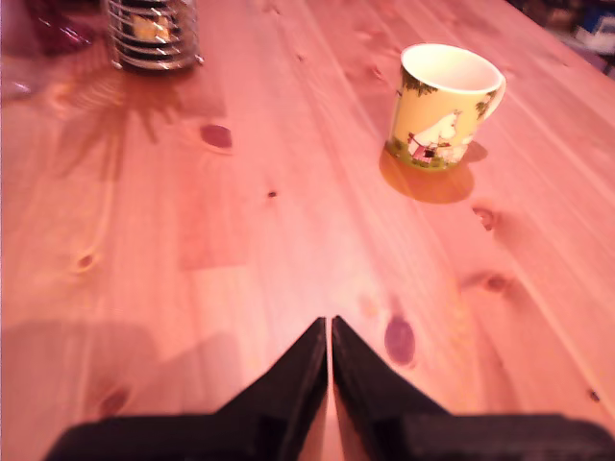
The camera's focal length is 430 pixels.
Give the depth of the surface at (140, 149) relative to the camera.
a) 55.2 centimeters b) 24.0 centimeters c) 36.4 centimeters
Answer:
c
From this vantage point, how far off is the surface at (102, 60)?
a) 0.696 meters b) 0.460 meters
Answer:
b
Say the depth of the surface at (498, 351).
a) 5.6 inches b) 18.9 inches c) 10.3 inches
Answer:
c
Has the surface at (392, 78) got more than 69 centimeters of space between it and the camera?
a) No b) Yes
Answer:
a
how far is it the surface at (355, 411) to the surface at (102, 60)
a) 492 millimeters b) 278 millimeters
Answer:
a
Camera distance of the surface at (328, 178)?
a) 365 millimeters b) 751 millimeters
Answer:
a
